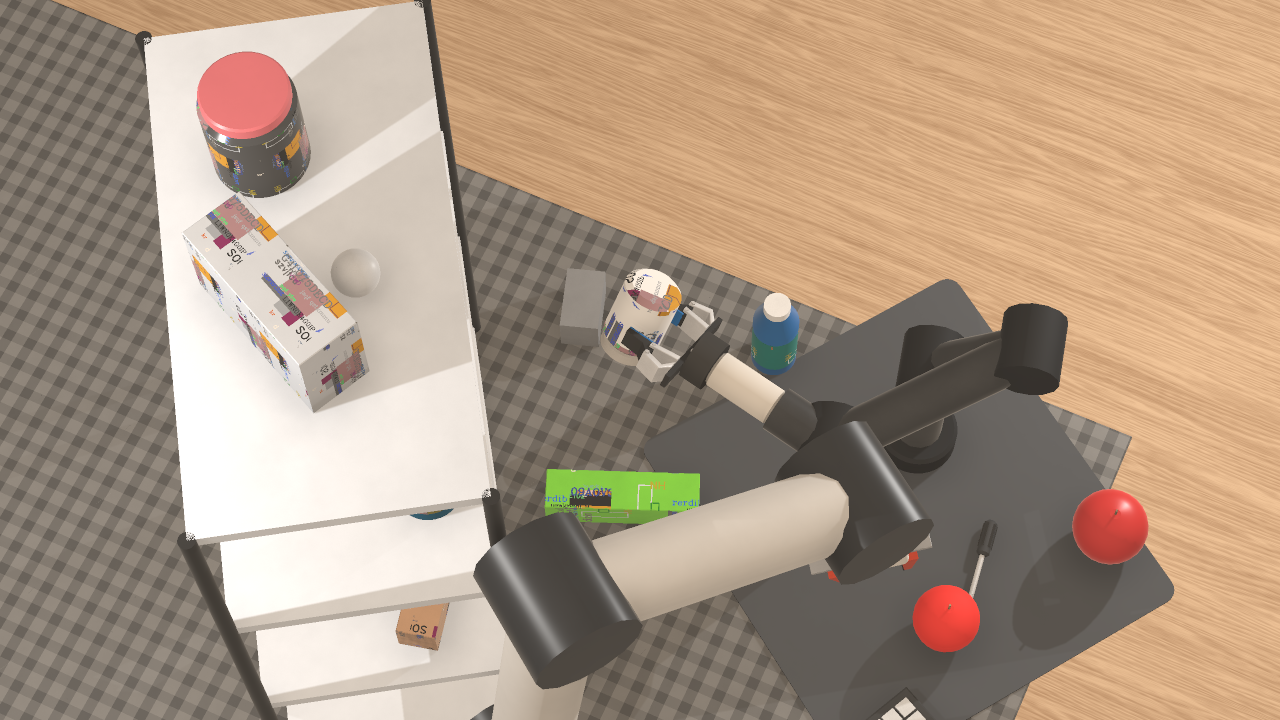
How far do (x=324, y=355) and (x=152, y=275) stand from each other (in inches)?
37.87

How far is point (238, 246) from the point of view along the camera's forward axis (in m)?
2.220

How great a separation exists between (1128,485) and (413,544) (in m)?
1.594

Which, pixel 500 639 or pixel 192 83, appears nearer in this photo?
pixel 192 83

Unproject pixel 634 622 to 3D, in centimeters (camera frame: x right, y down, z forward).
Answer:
(-0.5, 22.3, 225.2)

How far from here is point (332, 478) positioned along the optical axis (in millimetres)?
2236

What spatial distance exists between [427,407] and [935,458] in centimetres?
85.9

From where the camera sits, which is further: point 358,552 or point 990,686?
point 990,686

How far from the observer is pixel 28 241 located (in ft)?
10.231

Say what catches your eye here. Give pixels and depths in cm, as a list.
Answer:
- screwdriver [983,549]: 292.2 cm
- box [620,494]: 292.6 cm

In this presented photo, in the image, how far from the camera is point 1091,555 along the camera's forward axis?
289.3cm

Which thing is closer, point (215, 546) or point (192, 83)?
point (192, 83)

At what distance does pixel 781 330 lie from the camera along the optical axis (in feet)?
9.647

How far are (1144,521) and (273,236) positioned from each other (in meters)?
1.118

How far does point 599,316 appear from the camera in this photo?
9.895 feet

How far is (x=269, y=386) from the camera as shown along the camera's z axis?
7.455 ft

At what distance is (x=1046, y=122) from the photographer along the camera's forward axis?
13.175ft

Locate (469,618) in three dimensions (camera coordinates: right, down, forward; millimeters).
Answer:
(-171, 260, 2660)
